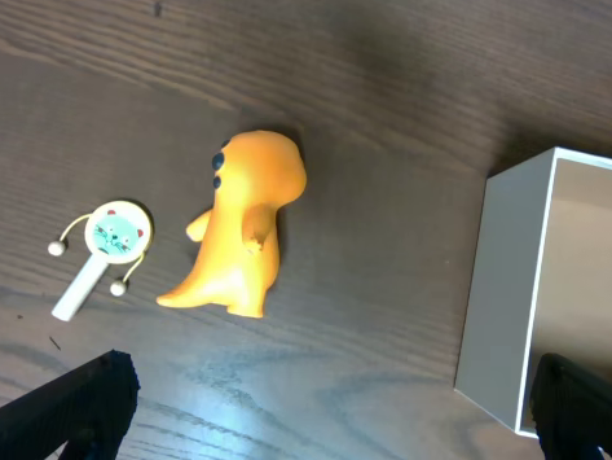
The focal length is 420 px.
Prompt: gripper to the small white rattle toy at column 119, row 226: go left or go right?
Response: Left

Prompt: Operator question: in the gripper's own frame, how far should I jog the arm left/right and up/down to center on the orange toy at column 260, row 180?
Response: 48mm left, then 29mm down

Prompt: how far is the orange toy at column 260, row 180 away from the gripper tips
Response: About 218mm

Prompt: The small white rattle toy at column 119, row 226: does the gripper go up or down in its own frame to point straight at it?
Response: Down

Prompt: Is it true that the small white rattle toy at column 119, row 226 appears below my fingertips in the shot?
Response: No

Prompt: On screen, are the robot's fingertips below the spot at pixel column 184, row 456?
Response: No

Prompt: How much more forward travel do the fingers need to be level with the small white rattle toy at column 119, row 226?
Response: About 231mm

